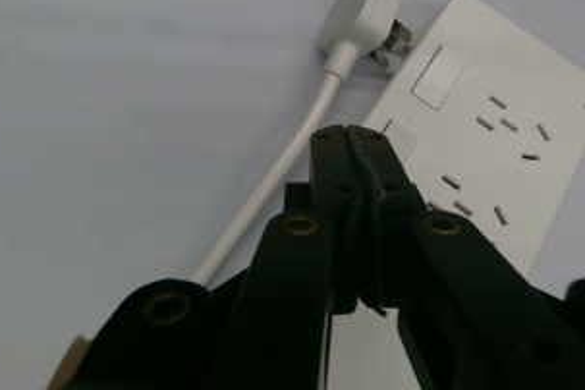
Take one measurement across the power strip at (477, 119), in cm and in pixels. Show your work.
True size ≈ 8.4 cm
Edges: (402, 67), (568, 183)
Apparent size = √((568 − 402)² + (183 − 67)²) = 203 px
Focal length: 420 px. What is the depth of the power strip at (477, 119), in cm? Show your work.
Depth = focal length × true size ÷ apparent size = 420 × 8.4 ÷ 203 = 17.4 cm
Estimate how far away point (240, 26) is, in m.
0.20
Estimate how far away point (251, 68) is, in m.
0.19
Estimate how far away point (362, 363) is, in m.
0.14
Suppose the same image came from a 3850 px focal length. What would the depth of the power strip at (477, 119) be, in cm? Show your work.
Depth = focal length × true size ÷ apparent size = 3850 × 8.4 ÷ 203 = 159.3 cm
